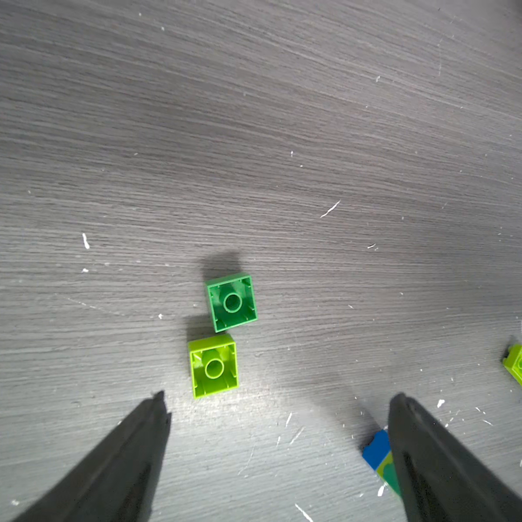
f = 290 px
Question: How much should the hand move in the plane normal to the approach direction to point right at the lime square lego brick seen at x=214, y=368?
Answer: 41 millimetres left; 76 millimetres down

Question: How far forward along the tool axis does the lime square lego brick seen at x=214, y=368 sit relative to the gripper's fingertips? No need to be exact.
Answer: 88 millimetres

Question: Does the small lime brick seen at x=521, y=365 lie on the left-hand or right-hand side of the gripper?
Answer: right

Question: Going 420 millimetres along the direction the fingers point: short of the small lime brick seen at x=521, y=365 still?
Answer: no

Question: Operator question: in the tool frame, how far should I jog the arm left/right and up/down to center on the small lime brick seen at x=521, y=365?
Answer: 301 millimetres right; 186 millimetres down

